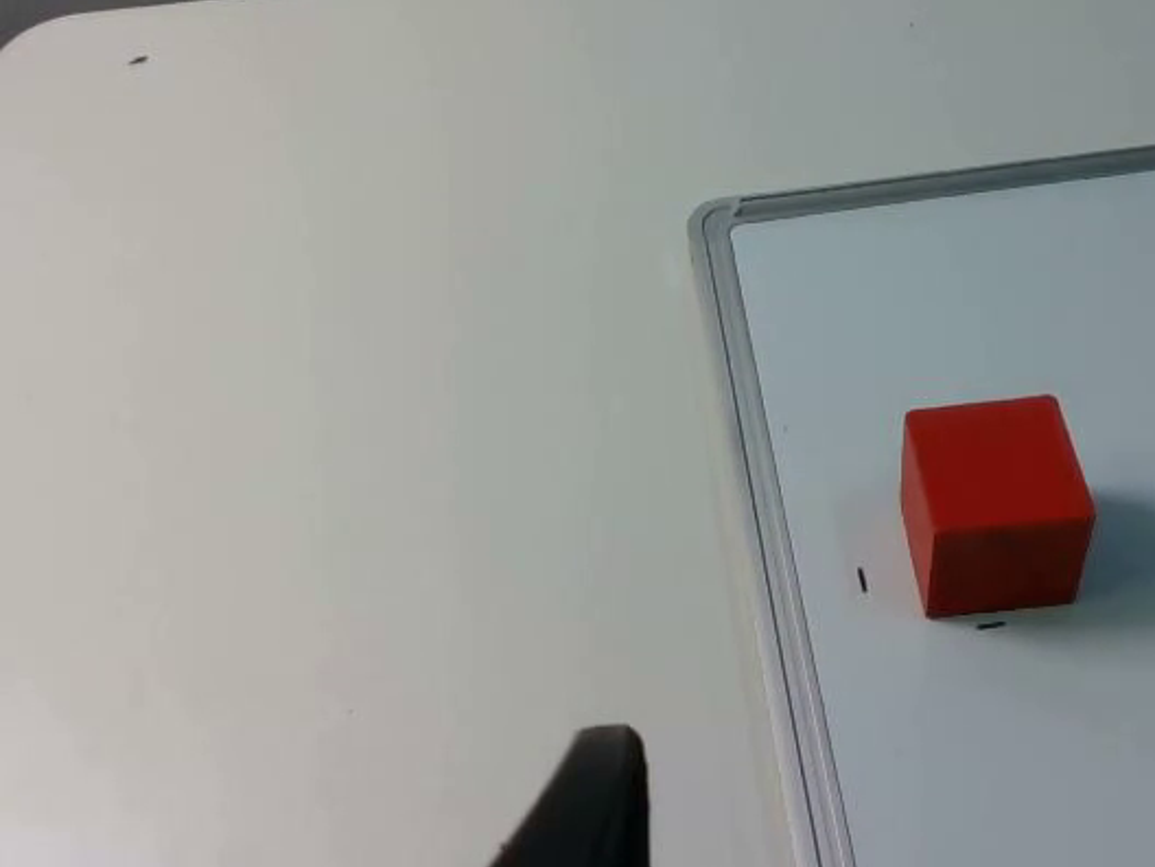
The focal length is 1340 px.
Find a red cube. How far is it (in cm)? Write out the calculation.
Location: (994, 493)
Endpoints: (986, 404), (1009, 606)
Size in pixels = sqrt((1009 - 986)**2 + (606 - 404)**2) = 203 px
Real size ~ 6.6 cm
Depth = focal length * real size / size in pixels = 1340 * 6.6 / 203 = 43.6 cm
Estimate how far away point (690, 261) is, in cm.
57.4
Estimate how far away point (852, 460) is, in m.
0.49
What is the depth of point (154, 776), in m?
0.43
